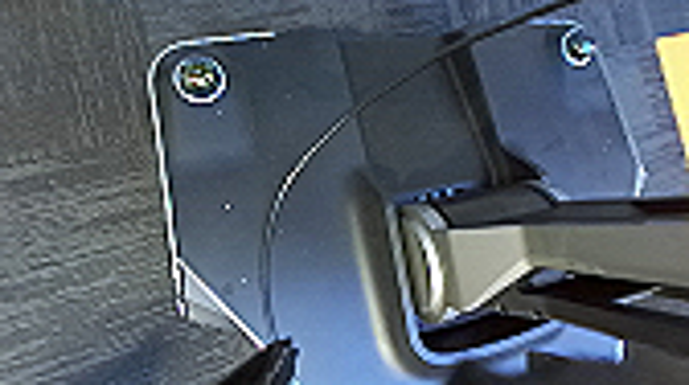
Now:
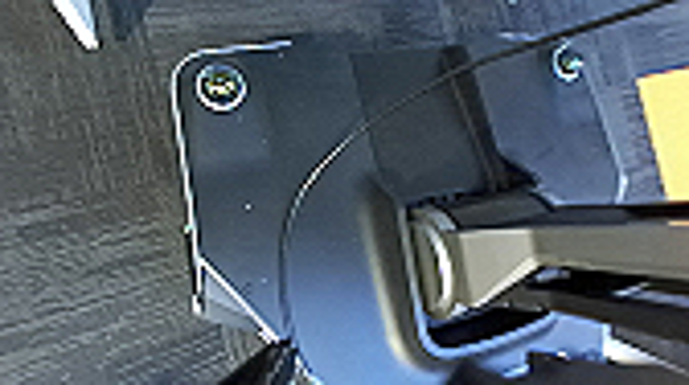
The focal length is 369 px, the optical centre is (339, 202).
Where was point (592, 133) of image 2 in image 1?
[607, 122]
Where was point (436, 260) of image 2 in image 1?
[425, 260]
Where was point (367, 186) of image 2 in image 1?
[355, 182]
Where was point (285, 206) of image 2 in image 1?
[266, 205]
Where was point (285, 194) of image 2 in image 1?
[267, 192]
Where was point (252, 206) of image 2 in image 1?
[231, 206]
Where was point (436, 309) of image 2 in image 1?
[428, 312]
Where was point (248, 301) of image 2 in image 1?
[228, 304]
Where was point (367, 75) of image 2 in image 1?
[359, 65]
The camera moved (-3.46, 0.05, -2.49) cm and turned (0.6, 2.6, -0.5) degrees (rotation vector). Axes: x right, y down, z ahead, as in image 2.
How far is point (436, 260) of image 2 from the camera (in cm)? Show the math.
In image 1: (425, 260)
Lens distortion: small
With the camera's turn undone = (425, 260) rotated by (-0.6, -2.6, 0.5) degrees = (407, 264)
Shift in x = 407 - 436 = -29 px
Pixels from centre = 407 - 339 = 68 px
Depth = (focal length * move right - pixels from centre * move ahead) / shift = (369 * (-3.46) - 68 * (-2.49)) / (-29) = (-1276.74 - (-169.32)) / (-29) = -1107.42 / (-29) = 38.2 cm
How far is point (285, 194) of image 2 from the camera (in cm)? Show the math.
In image 1: (267, 192)
Lens distortion: small
With the camera's turn undone = (267, 192) rotated by (-0.6, -2.6, 0.5) degrees = (250, 195)
Shift in x = 250 - 285 = -35 px
Pixels from centre = 250 - 339 = -89 px
Depth = (focal length * move right - pixels from centre * move ahead) / shift = (369 * (-3.46) - (-89) * (-2.49)) / (-35) = (-1276.74 - 221.61) / (-35) = -1498.35 / (-35) = 42.8 cm
